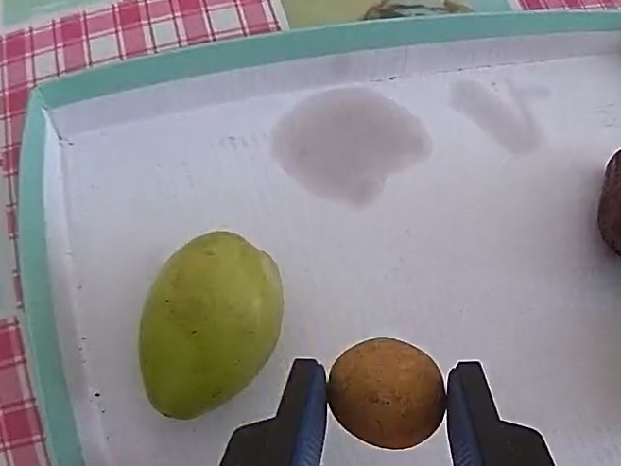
Need the closer of the green mango at (209,323) and the white tray at (476,255) to the camera.
the green mango
What's the actual width across the green mango at (209,323), in mm?
37 mm
